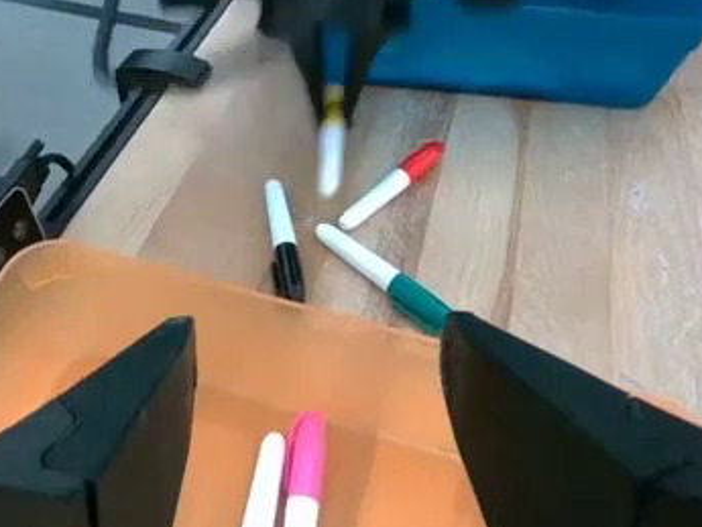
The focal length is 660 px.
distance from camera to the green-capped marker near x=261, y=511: 250 mm
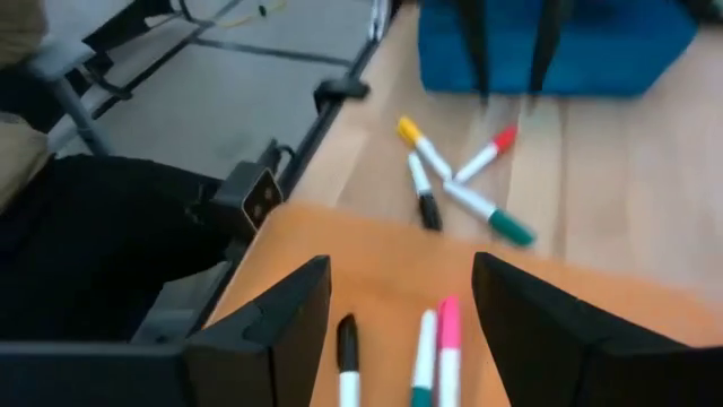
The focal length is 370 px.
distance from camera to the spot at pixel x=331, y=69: 1909 mm
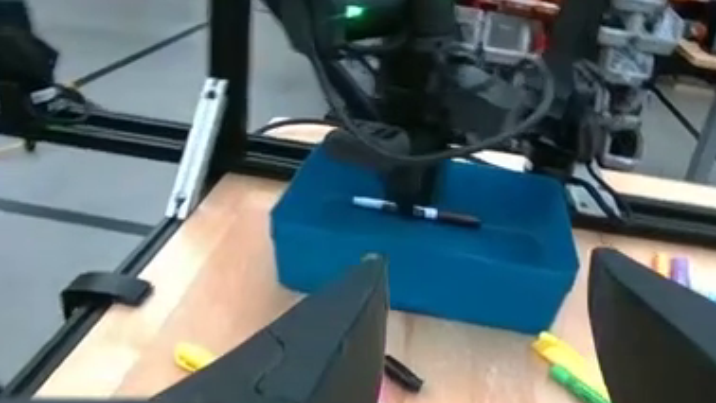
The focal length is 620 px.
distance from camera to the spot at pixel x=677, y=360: 71 mm
